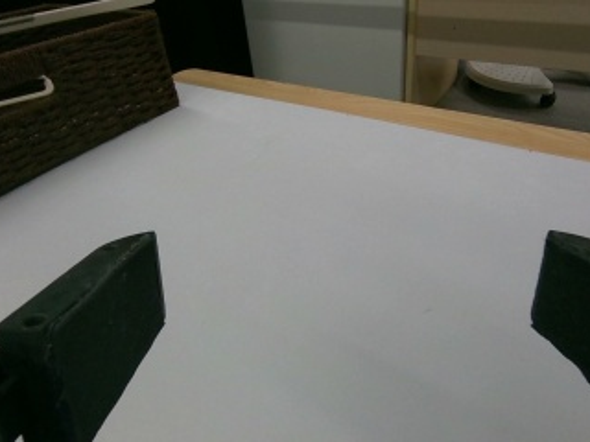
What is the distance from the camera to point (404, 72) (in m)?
1.467

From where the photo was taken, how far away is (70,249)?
342 millimetres

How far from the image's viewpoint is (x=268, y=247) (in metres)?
0.310

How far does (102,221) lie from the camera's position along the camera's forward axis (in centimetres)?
36.7

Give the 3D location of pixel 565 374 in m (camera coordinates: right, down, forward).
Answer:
(0.141, 0.080, 0.202)

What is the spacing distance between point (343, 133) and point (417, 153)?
89mm

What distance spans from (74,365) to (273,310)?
0.203 meters

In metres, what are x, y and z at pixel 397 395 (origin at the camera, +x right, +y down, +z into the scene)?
(0.054, 0.092, 0.208)

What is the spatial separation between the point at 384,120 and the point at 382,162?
12.7 centimetres

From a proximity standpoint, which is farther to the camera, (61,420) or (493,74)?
(493,74)

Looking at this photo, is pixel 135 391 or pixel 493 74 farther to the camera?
pixel 493 74

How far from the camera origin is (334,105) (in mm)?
534

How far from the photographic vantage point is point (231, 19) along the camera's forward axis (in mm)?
1443

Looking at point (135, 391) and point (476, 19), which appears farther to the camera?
point (476, 19)

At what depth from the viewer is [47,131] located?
0.435m

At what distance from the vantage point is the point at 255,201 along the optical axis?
0.359 metres

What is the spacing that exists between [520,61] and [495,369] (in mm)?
1335
